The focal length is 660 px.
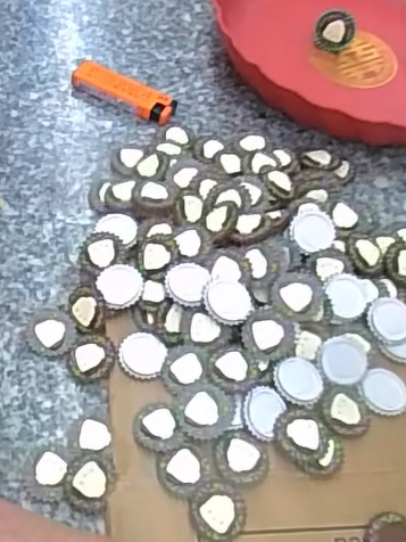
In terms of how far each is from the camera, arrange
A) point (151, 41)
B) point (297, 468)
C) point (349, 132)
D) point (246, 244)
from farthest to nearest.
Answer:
point (151, 41)
point (349, 132)
point (246, 244)
point (297, 468)

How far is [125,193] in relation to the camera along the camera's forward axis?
0.429m

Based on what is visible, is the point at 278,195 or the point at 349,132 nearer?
the point at 278,195

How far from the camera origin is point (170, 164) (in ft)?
1.444

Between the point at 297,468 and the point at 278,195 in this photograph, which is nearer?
the point at 297,468

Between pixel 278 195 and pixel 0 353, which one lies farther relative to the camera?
pixel 278 195

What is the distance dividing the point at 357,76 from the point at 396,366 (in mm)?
256

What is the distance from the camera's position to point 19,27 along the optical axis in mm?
523

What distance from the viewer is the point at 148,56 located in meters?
0.527

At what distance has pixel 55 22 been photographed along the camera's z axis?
0.534 m

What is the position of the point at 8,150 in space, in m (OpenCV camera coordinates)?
(-0.138, -0.085, 0.454)

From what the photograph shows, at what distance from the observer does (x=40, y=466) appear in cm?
33.8

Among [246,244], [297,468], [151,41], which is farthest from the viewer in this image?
[151,41]

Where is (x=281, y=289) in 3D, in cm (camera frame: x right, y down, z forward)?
(4.3, 1.0, 38.8)

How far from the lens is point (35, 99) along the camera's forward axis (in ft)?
1.589

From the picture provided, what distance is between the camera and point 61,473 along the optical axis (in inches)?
13.34

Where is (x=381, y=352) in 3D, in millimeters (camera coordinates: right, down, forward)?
(101, 47, 402)

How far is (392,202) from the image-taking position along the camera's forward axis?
0.484m

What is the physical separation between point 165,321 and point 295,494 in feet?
0.370

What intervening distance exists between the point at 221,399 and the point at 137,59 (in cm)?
29.5

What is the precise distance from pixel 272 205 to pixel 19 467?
0.220 metres

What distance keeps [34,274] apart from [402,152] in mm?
285

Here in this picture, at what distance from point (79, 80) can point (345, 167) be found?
20.4cm
